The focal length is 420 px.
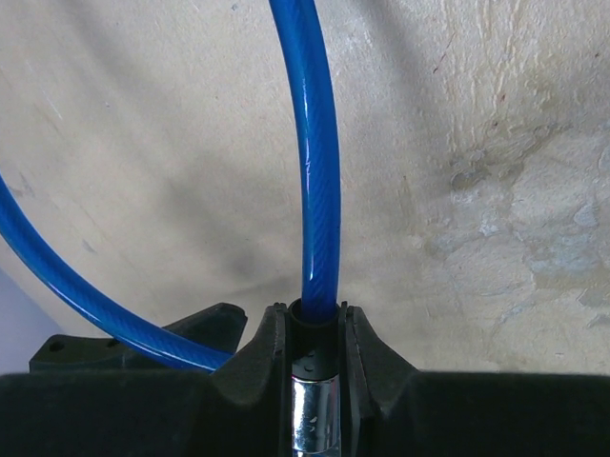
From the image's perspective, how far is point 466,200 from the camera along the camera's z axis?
15.3 centimetres

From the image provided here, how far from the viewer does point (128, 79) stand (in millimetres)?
212

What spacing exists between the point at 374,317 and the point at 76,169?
23.4 centimetres

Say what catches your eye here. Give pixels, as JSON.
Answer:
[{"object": "cable", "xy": [317, 172]}]

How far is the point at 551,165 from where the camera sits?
12.9 centimetres

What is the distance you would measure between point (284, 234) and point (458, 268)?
0.092 meters

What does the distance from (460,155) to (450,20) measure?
0.044 m

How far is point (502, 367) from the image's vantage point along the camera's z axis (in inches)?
7.67

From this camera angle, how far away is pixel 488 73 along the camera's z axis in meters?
0.123

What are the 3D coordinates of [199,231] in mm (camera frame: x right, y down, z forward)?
(-67, 2, 266)

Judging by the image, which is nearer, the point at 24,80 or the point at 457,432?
the point at 457,432

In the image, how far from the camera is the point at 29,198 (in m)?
0.387

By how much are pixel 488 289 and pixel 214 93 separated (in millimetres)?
148

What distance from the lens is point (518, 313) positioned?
171 mm

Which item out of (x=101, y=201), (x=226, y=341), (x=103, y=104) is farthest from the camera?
(x=101, y=201)

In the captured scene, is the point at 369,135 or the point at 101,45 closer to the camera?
the point at 369,135

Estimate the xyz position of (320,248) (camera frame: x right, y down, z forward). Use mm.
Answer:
(5, 6, 124)

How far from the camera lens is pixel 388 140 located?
15.5 cm
